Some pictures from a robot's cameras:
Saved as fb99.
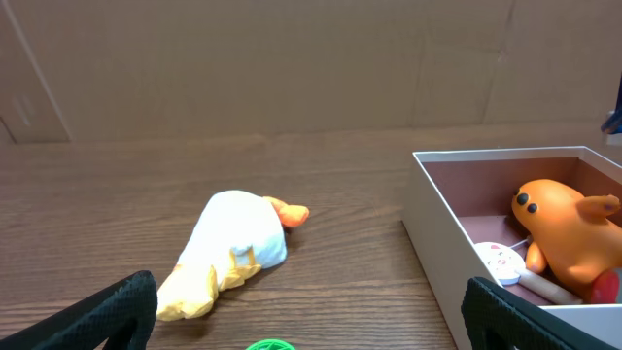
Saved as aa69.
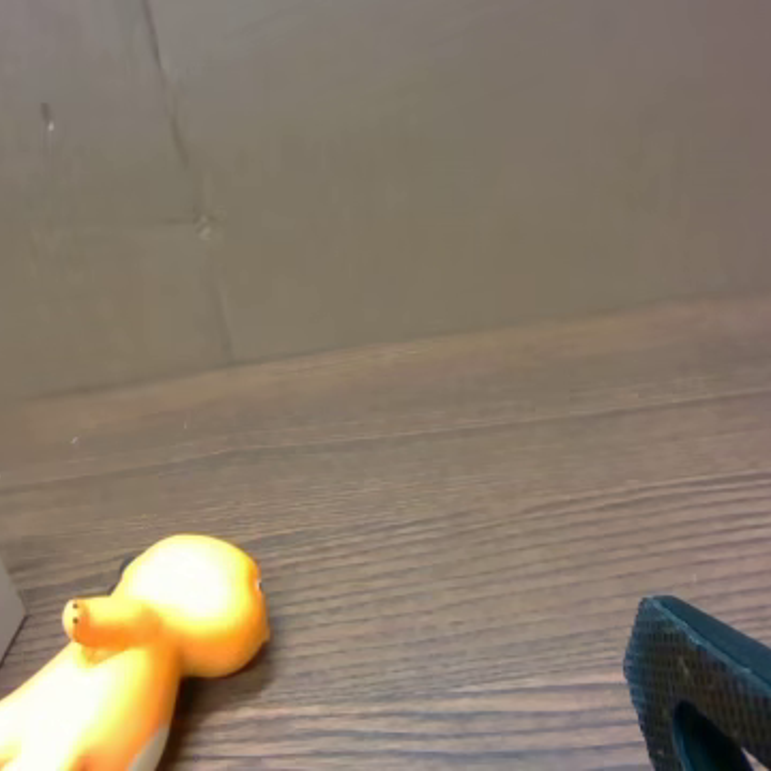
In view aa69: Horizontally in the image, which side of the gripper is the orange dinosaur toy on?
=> left
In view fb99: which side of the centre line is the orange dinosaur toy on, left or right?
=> right
